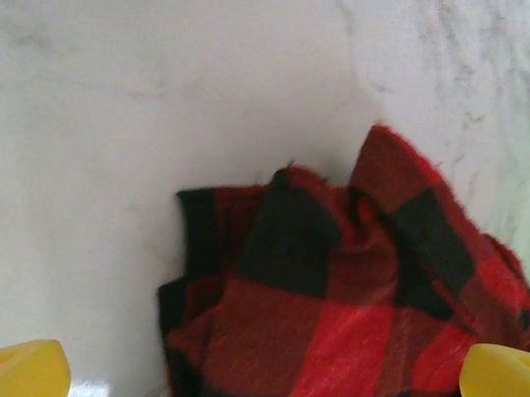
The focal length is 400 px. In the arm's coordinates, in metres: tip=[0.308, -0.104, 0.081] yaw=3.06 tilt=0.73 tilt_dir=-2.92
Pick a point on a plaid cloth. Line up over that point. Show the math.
Plaid cloth: at (324, 317)
Spot straight below the gripper: (141, 275)
Offset right in the picture ≈ 0.039 m
Offset up in the picture ≈ -0.007 m
Picture right, in the arm's axes = (cos(yaw), sin(yaw)) = (cos(3.06), sin(3.06)) = (-0.997, 0.082)
Picture up, in the arm's axes = (-sin(yaw), cos(yaw)) = (-0.082, -0.997)
Move = offset right × picture right + offset up × picture up = 0.039 × (-0.997, 0.082) + (-0.007) × (-0.082, -0.997) = (-0.038, 0.010) m
Target = tip + move = (0.308, -0.104) + (-0.038, 0.010) = (0.270, -0.094) m
Distance to move = √((-0.038)² + 0.010²) = 0.039 m
Lined up already (within 0.02 m)? 0.039 ≥ 0.02, so no
